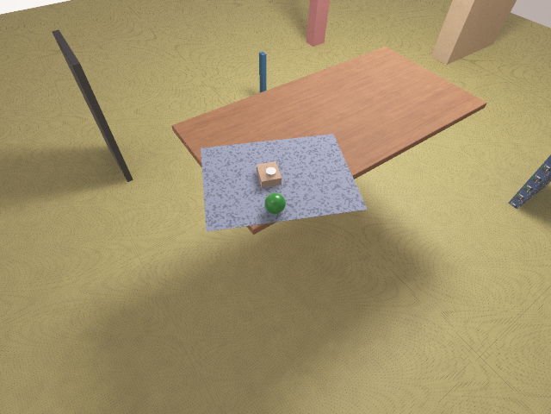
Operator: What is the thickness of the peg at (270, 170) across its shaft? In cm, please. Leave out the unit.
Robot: 3.4
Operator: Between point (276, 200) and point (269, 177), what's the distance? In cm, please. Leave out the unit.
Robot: 13.3
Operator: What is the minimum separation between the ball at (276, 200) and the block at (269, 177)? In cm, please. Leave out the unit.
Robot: 6.9
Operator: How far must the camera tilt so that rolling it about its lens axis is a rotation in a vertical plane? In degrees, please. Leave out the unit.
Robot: 51
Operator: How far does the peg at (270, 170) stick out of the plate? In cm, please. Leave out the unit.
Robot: 1.3
